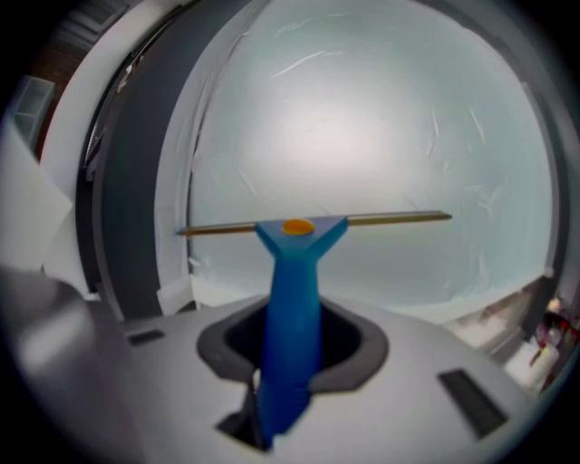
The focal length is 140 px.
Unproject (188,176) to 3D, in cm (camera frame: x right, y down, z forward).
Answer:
(-15.4, -7.8, 16.4)

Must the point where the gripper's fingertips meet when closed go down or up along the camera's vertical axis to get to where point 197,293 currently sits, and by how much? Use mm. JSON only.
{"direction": "down", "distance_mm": 55}

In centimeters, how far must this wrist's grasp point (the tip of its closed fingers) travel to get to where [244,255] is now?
8.6

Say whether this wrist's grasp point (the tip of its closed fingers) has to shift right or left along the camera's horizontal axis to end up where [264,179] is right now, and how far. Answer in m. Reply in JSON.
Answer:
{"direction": "left", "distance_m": 0.028}

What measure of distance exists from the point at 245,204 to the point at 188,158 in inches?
4.67

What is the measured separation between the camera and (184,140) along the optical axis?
0.464 ft

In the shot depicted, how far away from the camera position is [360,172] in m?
0.136

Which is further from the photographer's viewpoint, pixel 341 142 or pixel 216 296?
pixel 216 296

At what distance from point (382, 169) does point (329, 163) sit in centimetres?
6.2

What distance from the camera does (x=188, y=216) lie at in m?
0.176

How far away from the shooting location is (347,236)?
0.478ft

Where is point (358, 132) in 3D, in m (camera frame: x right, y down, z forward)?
(0.076, -0.112, 0.130)

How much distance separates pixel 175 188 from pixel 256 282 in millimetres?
170

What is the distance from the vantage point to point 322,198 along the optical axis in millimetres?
146

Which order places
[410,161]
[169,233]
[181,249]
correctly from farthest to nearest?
[181,249]
[169,233]
[410,161]

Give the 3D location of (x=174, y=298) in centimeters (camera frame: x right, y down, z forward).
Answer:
(-18.0, 10.5, 15.3)

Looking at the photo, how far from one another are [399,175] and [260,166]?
6.47 inches

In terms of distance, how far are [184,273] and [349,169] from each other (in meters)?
0.273

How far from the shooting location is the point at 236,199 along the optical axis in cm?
16.2

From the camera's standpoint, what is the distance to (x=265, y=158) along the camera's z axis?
151mm

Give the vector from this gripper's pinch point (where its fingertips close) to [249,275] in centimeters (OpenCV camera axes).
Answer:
(-5.1, 1.0, 6.4)

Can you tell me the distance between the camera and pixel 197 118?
0.481ft

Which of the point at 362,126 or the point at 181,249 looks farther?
the point at 181,249

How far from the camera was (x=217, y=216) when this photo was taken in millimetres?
169

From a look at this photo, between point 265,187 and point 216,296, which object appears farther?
point 216,296

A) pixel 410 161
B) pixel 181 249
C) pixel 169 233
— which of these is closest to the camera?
pixel 410 161

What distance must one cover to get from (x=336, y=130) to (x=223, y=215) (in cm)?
17.5
